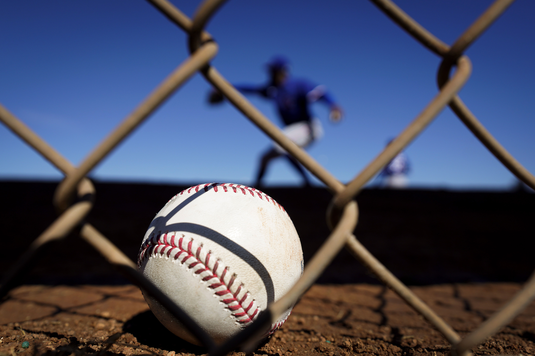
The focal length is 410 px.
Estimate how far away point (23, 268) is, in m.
0.132
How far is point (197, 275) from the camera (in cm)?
17.7
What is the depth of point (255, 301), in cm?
17.7
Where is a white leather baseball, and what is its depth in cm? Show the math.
Location: (221, 257)
Edges: (145, 295), (295, 228)
Size in pixels = sqrt((295 - 145)^2 + (295 - 228)^2) = 164 px
True size ≈ 7.2 cm
Distance from the camera = focal length * true size / size in pixels = 410 * 7.2 / 164 = 18.0 cm
